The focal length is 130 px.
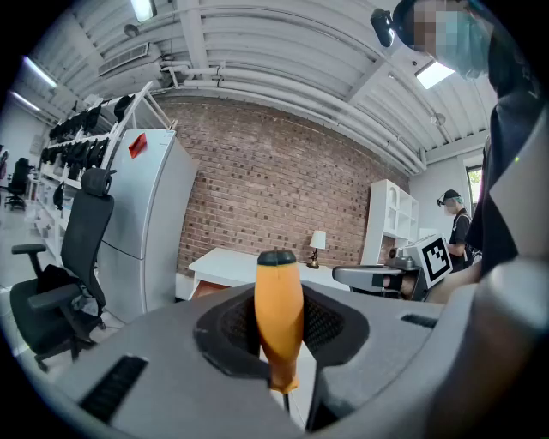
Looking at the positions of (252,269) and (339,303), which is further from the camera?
(252,269)

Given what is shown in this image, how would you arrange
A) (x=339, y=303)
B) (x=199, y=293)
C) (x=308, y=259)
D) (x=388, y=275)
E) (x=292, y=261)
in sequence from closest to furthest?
(x=339, y=303)
(x=292, y=261)
(x=388, y=275)
(x=199, y=293)
(x=308, y=259)

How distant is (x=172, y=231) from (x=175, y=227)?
49mm

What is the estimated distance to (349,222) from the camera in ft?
5.05

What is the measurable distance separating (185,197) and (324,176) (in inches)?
60.73

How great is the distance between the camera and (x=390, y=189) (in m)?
1.33

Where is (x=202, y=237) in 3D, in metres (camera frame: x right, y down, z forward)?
(-0.758, 0.201, 1.217)

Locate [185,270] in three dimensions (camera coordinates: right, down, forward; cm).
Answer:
(-96.5, 56.9, 116.5)

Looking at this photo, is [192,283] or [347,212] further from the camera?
[347,212]

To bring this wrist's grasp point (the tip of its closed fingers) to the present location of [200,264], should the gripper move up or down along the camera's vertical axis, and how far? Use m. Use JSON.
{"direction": "down", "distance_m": 0.244}

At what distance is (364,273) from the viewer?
0.16m

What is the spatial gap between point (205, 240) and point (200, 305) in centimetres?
135.4

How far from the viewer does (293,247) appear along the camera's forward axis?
1.39 meters

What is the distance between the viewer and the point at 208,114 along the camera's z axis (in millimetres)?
1249

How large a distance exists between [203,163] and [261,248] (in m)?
1.11

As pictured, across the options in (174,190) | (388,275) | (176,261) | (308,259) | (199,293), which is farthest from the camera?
(308,259)

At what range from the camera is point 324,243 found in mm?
1247

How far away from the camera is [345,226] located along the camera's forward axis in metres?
1.52

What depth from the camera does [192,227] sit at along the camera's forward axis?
1.20m

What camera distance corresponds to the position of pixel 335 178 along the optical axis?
1.52 metres

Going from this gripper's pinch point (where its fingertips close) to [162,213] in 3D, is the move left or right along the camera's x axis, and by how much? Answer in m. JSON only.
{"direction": "left", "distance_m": 0.836}

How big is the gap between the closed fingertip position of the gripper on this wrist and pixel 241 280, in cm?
68.3

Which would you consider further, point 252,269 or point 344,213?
point 344,213

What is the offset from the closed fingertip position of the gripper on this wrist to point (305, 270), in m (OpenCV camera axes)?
(0.268, 0.437, 1.020)

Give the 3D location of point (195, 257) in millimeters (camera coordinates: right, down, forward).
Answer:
(-843, 420, 1194)

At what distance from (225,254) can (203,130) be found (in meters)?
1.42

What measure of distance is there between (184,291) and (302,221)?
151.5 cm
